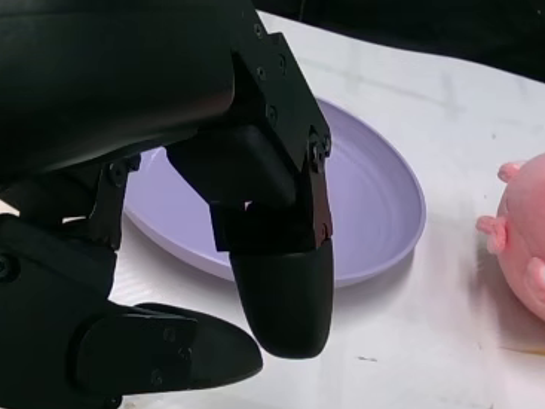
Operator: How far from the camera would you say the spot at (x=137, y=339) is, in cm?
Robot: approx. 10.7 centimetres
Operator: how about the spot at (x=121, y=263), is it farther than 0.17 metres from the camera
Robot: yes
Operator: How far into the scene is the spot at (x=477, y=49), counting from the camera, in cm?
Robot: approx. 98.9 centimetres
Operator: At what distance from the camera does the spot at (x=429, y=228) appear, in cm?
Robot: approx. 39.5 centimetres
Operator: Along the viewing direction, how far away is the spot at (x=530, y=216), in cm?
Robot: approx. 30.9 centimetres
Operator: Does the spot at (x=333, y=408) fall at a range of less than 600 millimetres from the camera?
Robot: yes
